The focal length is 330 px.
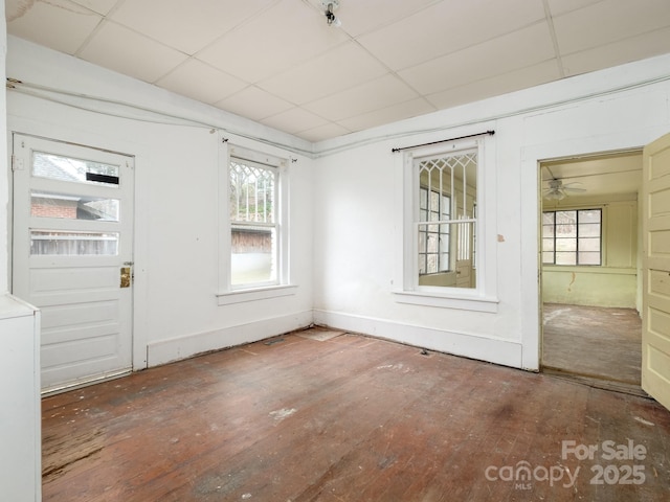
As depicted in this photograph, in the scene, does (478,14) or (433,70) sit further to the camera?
(433,70)

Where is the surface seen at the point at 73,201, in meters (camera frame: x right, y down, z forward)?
(-2.25, -0.43, 2.87)

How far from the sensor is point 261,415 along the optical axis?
2416 millimetres

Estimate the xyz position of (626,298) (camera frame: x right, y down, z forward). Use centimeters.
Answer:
(627, 102, 717)

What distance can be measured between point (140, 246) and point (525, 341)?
3.90 meters

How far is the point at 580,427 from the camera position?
7.48 feet

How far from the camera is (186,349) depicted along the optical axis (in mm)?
3580

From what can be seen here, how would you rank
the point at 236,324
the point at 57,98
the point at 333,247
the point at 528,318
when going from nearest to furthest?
1. the point at 57,98
2. the point at 528,318
3. the point at 236,324
4. the point at 333,247

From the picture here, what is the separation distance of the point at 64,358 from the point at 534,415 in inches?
148

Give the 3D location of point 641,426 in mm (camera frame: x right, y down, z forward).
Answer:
(2101, 1203, 2287)

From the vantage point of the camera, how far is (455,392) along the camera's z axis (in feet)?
9.20

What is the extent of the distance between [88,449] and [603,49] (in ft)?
15.2

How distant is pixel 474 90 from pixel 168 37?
281 cm

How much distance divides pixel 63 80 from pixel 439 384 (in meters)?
4.11

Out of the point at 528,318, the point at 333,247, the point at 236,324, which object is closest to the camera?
the point at 528,318

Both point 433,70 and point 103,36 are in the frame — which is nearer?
point 103,36

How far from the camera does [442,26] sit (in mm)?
2398

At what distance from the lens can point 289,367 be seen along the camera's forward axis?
337 cm

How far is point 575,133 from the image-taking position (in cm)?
308

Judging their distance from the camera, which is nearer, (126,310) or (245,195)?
(126,310)

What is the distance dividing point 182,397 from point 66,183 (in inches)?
80.6

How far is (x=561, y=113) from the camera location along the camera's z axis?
3148mm

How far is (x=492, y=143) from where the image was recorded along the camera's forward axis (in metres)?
3.53
